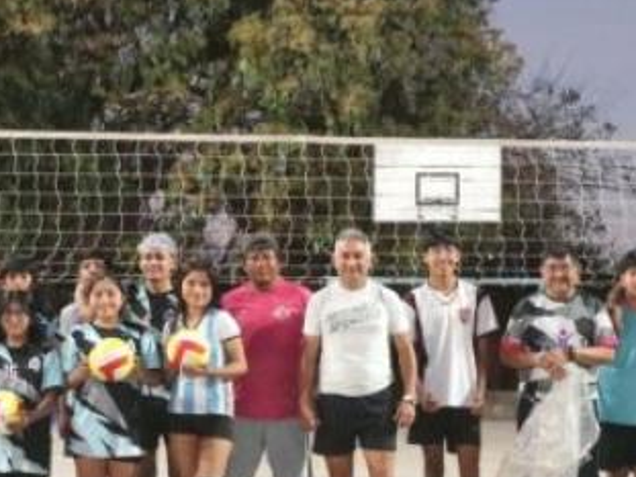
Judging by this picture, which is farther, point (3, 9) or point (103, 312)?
point (3, 9)

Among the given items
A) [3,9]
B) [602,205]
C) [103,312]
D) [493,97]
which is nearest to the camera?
[103,312]

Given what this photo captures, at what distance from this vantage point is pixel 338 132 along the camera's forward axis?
917 inches

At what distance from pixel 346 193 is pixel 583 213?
3400 millimetres

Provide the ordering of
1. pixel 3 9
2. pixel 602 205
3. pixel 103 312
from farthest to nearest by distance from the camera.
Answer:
pixel 3 9, pixel 602 205, pixel 103 312

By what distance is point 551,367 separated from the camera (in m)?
8.66

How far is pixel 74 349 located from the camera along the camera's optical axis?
8.12 m

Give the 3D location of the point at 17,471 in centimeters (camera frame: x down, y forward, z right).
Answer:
(113, 811, -145)

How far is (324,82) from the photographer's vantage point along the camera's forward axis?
75.8 ft

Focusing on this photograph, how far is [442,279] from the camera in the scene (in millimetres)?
8722

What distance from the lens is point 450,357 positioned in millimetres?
8657

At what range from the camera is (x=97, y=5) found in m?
23.8

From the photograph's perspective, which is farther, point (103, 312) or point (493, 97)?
point (493, 97)

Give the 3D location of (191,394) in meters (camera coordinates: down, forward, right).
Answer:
(0.76, 8.12, -0.62)

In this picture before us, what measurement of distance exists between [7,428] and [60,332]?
68 cm

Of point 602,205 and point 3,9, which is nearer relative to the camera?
point 602,205

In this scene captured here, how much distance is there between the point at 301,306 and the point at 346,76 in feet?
48.7

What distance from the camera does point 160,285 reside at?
8684 millimetres

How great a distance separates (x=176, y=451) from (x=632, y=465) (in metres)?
2.45

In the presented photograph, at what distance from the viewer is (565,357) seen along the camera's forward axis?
28.4ft

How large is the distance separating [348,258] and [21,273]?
1.75 m

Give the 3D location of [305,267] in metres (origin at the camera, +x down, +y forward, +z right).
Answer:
(0.39, 22.98, -0.17)

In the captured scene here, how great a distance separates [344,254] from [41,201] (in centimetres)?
1558
